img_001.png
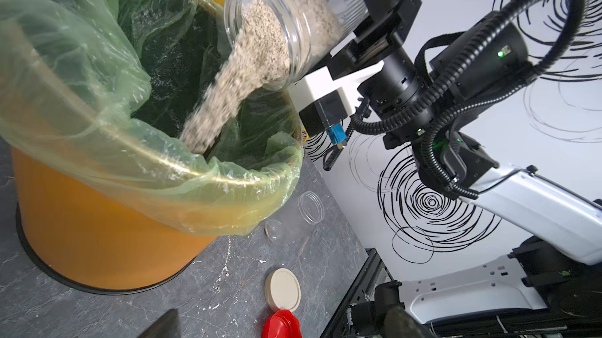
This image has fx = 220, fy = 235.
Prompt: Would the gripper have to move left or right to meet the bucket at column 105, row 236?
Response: left

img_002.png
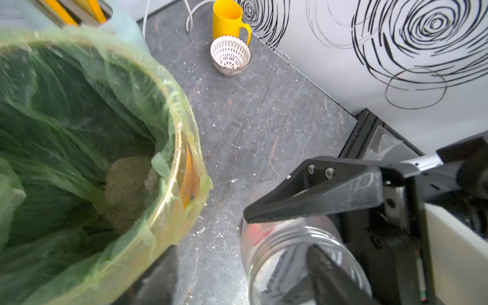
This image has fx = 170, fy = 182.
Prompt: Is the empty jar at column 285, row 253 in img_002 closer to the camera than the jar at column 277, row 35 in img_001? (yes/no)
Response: yes

